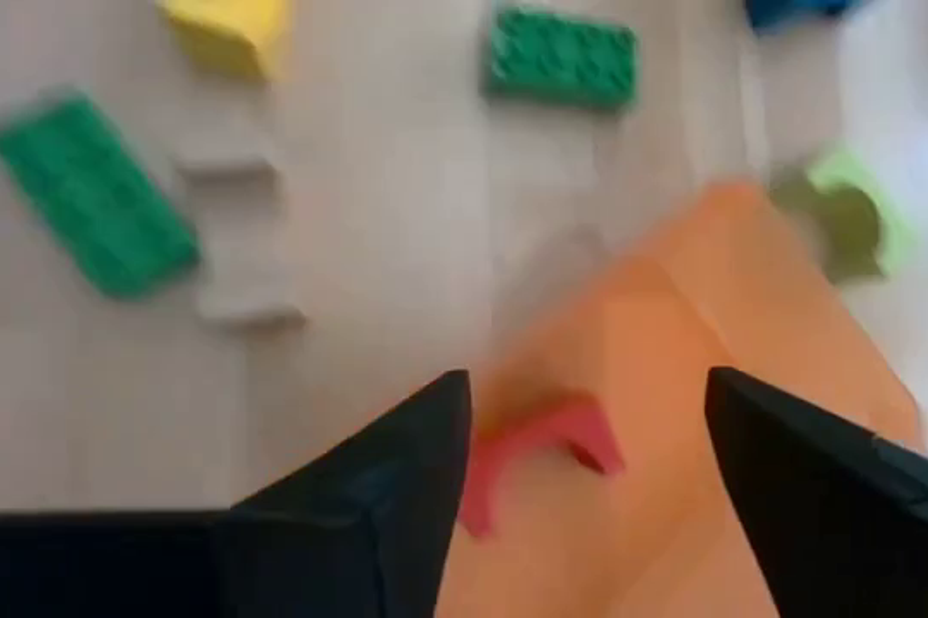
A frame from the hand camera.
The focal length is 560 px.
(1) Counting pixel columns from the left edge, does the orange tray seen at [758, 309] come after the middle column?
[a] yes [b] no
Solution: [a] yes
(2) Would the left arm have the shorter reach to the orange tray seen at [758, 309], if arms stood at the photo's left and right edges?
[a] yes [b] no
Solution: [b] no
